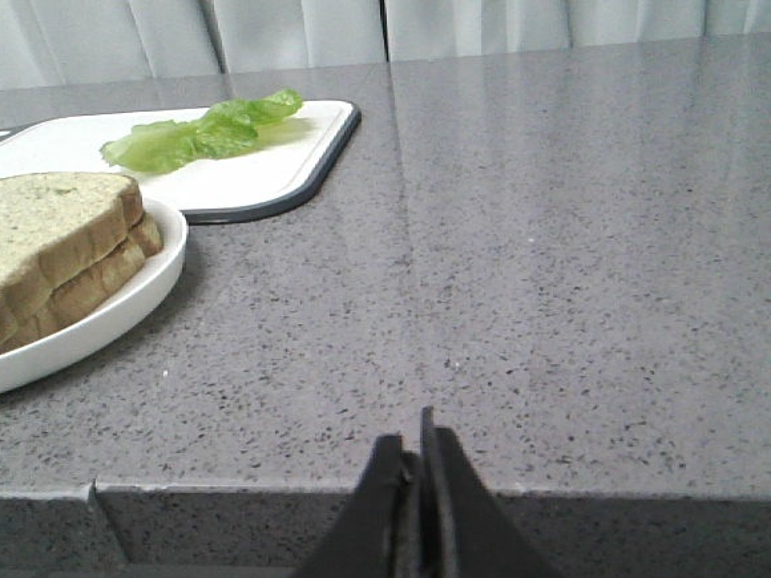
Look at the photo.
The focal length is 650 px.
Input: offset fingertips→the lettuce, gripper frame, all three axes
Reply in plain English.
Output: 17.6 cm left, 1.2 cm up and 36.8 cm forward in the gripper frame.
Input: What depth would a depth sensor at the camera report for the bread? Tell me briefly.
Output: Maybe 28.6 cm.
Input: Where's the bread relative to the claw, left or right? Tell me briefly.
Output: Hmm, left.
